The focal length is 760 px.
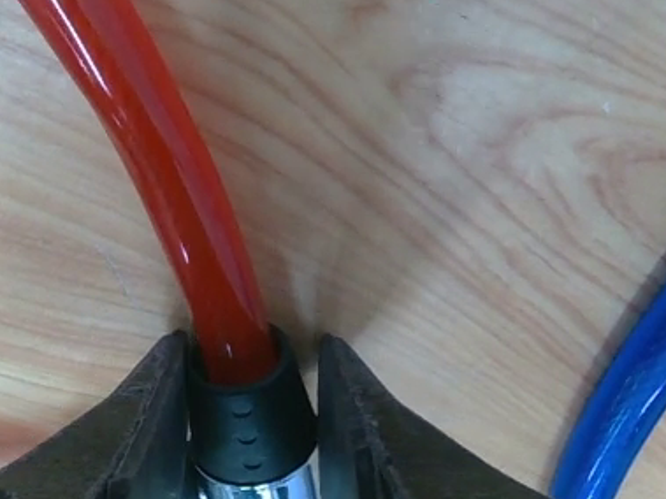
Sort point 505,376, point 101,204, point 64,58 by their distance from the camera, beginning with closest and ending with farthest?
point 64,58 < point 101,204 < point 505,376

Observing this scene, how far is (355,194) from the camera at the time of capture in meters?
0.130

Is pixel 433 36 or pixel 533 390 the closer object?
pixel 433 36

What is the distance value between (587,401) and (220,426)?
0.248ft

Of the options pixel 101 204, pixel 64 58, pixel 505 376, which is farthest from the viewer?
pixel 505 376

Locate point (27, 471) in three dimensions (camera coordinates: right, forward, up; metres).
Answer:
(-0.033, 0.079, -0.024)

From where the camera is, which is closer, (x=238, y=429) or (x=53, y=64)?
(x=53, y=64)

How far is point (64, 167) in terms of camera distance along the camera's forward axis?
124 millimetres

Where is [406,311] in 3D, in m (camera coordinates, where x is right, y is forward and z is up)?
(0.014, 0.146, -0.012)

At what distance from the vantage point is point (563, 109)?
12.4cm

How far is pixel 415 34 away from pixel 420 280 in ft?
0.152

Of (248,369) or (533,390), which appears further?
(533,390)

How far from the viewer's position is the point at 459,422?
16.4 cm

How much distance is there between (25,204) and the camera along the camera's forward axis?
0.417 feet

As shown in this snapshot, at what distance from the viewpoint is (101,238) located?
13.2cm

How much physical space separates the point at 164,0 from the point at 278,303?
2.31 inches

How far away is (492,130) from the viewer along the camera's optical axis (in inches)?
4.94

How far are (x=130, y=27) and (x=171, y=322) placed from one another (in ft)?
0.194

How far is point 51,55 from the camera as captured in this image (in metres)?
0.113

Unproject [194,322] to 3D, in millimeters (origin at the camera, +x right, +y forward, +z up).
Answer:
(-25, 132, -13)

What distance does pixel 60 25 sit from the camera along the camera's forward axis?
102 mm

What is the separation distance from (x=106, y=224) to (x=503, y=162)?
6.8 centimetres

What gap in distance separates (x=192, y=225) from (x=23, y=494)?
0.057 m
